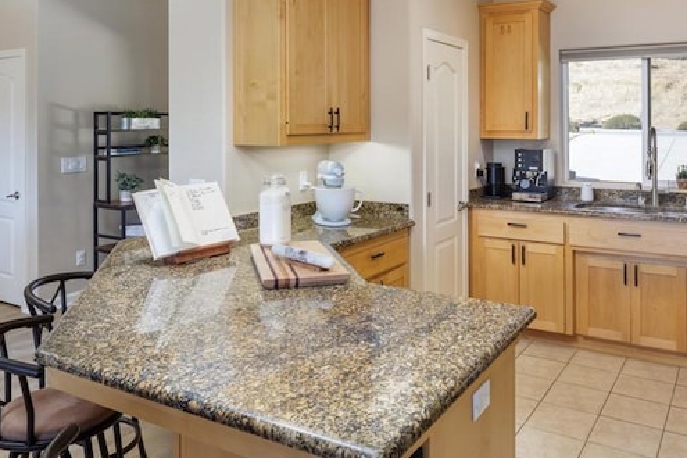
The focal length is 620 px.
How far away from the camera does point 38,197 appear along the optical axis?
493 centimetres

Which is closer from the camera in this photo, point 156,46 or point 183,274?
point 183,274

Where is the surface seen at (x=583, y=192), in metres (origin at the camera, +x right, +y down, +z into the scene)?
(1.70, -0.26, 4.28)

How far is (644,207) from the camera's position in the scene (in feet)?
13.1

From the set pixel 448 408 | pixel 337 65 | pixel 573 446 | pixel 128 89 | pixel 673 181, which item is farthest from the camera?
pixel 128 89

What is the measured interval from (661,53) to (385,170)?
6.81 ft

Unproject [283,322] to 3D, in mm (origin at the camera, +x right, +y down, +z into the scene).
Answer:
(-147, 232, 1551)

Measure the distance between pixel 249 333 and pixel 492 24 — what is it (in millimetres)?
3553

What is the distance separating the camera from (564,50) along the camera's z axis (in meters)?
4.37

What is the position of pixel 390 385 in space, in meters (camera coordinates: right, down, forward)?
(0.09, 0.29, 1.14)

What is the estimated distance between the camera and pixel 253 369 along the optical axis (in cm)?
124

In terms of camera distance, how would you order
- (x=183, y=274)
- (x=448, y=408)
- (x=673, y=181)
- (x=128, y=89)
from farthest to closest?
(x=128, y=89) > (x=673, y=181) > (x=183, y=274) > (x=448, y=408)

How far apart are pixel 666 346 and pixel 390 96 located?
2242mm

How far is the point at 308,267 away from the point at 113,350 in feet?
2.62

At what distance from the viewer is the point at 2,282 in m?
5.39

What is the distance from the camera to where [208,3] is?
3.16 m

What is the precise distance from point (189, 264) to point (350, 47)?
6.02 feet

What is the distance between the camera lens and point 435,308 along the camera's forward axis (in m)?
1.67

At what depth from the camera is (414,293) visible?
1.85 m

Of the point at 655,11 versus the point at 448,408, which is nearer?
the point at 448,408

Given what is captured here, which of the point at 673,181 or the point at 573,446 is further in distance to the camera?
the point at 673,181

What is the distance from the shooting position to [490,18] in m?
4.31

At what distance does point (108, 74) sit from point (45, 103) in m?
0.61
